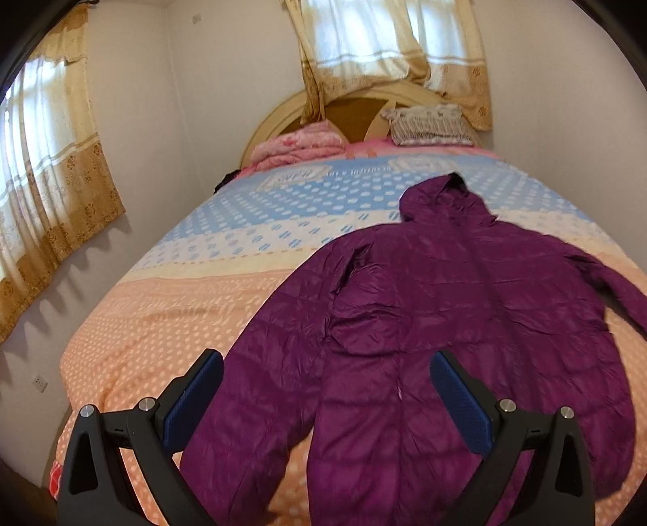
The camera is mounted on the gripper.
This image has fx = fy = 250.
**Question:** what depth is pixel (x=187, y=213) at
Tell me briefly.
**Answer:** Looks like 6.2 ft.

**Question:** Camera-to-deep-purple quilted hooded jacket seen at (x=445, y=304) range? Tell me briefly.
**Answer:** It's roughly 1.0 ft from the lens.

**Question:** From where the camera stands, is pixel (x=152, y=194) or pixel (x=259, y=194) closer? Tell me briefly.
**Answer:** Pixel (x=259, y=194) is nearer.

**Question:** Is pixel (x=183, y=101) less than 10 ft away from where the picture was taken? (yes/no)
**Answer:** Yes.

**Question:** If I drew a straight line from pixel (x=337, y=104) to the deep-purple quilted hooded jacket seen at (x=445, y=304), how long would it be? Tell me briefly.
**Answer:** About 5.7 ft.

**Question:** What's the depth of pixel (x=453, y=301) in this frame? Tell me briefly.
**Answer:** It's roughly 1.0 ft from the lens.

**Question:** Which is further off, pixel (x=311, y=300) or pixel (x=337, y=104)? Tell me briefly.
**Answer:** Probably pixel (x=337, y=104).

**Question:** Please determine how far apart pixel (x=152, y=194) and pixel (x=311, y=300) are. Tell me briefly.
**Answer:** It's about 6.0 ft.

